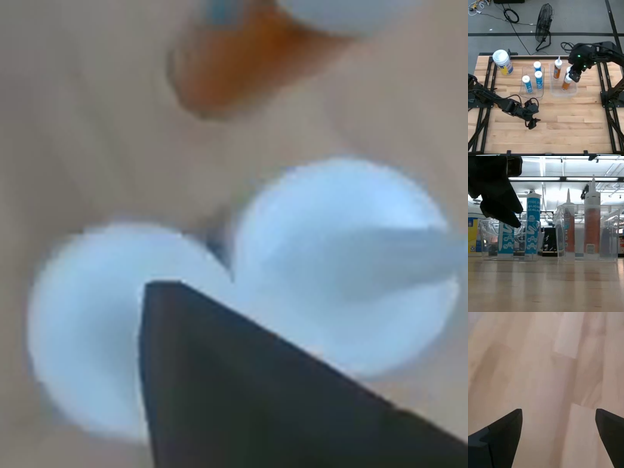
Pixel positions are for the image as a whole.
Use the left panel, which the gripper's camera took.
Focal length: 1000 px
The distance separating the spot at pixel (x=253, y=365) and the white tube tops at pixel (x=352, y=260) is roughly 141 mm.
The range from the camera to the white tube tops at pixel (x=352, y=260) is 227 mm.
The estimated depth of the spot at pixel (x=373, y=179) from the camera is 248 mm.
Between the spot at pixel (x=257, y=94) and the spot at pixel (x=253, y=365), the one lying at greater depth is the spot at pixel (x=257, y=94).
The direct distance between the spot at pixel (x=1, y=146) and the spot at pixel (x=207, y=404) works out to 366 mm.
